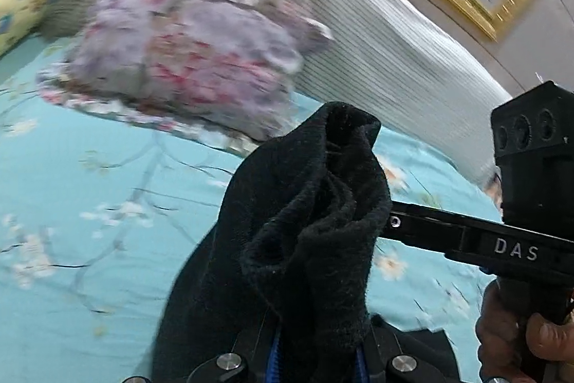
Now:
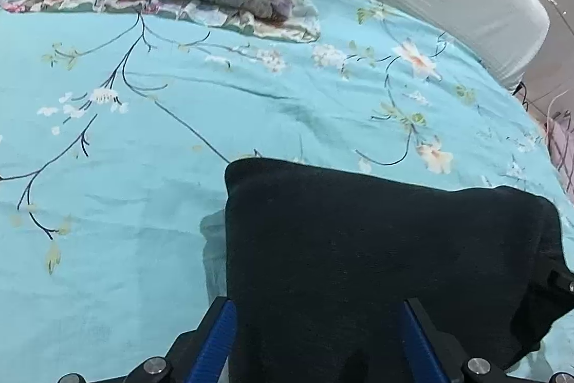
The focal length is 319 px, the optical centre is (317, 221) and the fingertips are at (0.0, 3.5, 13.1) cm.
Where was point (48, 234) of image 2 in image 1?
[96, 314]
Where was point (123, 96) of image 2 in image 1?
[147, 212]
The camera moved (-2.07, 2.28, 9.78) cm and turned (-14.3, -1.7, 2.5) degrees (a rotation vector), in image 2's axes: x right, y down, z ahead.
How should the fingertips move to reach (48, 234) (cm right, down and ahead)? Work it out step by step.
Match in image 1: (96, 314)
Lens distortion: too large to triangulate
Depth by eye: about 14.0 cm
Right of the camera: about -16.1 cm
Down from the camera: about 0.8 cm
Offset = (right, down, depth) - fingertips = (-16.1, 0.8, 14.0) - (0.0, 3.5, 13.1) = (-16.1, -2.7, 0.9) cm
Between the fingers? no
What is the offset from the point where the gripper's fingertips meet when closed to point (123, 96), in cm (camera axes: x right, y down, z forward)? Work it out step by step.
Match in image 1: (147, 212)
Lens distortion: too large to triangulate
Depth by eye: about 21.2 cm
Right of the camera: about -15.9 cm
Down from the camera: about -10.3 cm
Offset = (right, down, depth) - fingertips = (-15.9, -10.3, 21.2) - (0.0, 3.5, 13.1) = (-15.9, -13.8, 8.1) cm
Between the fingers? no
